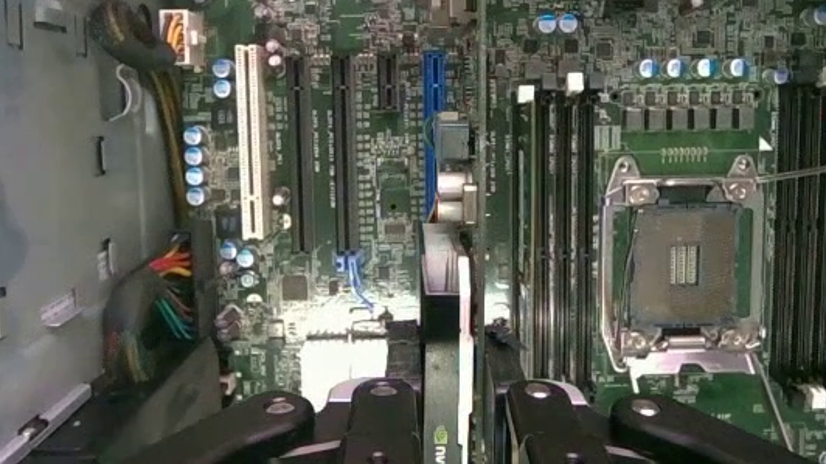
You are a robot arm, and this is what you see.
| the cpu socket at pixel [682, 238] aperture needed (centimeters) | 7.8 |
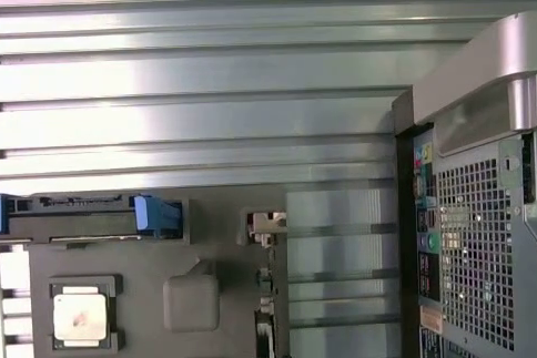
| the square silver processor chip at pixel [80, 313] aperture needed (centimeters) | 4.4 |
